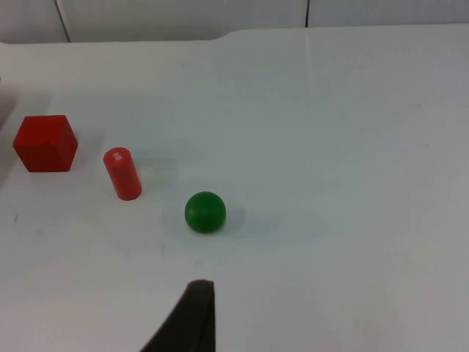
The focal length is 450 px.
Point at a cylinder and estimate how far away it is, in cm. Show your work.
Position in the image: (122, 172)
Opposite edges: (111, 179), (136, 168)
Apparent span = √((136 − 111)² + (179 − 168)²) = 27 px
Physical span ≈ 2.9 cm
Depth = focal length × physical span ÷ apparent span = 450 × 2.9 ÷ 27 = 48.3 cm
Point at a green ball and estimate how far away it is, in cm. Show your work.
Position in the image: (204, 212)
Opposite edges: (205, 191), (205, 233)
Apparent span = 233 − 191 = 42 px
Physical span ≈ 4.4 cm
Depth = focal length × physical span ÷ apparent span = 450 × 4.4 ÷ 42 = 47.1 cm
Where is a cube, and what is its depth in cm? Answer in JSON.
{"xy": [46, 144], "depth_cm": 50.9}
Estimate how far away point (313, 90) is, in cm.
63.0
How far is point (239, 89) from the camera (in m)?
0.638
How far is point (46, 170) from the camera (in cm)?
54.3
